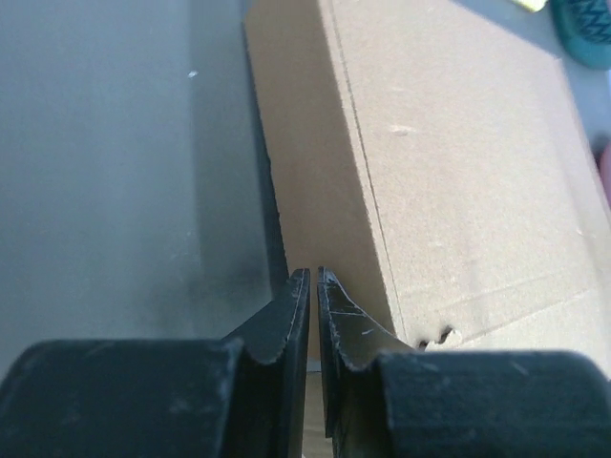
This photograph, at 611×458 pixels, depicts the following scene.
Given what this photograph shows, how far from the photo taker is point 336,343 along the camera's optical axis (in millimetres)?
78

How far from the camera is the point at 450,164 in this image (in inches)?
7.07

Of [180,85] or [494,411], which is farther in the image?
[180,85]

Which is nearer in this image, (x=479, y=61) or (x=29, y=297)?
(x=29, y=297)

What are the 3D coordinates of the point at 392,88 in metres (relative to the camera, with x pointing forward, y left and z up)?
(0.167, -0.037, 0.064)

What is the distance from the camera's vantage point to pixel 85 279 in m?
0.144

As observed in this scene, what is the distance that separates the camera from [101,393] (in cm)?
3.2

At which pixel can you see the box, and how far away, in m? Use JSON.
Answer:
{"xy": [449, 172], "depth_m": 0.178}

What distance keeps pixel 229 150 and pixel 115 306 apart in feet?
0.292

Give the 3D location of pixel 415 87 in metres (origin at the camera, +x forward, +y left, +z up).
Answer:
(0.178, -0.050, 0.068)

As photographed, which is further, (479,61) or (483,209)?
(479,61)

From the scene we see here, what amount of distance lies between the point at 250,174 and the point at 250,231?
0.030 m

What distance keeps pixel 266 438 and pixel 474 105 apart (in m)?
0.203

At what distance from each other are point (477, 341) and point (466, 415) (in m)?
0.149

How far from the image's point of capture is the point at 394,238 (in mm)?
146

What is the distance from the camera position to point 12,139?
0.136m

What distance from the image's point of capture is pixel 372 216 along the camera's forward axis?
0.142m

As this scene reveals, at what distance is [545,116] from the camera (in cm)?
26.1
